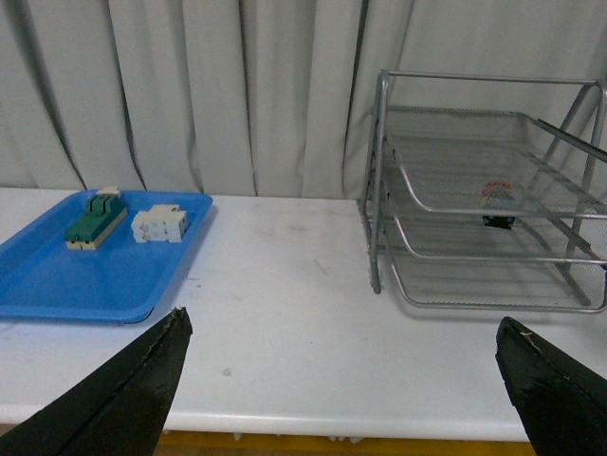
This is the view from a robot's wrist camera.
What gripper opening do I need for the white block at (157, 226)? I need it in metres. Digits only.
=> 0.088
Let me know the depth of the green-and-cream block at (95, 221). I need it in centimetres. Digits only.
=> 61.2
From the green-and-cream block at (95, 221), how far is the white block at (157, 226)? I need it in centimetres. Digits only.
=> 10.6
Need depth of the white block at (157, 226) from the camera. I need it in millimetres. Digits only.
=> 605
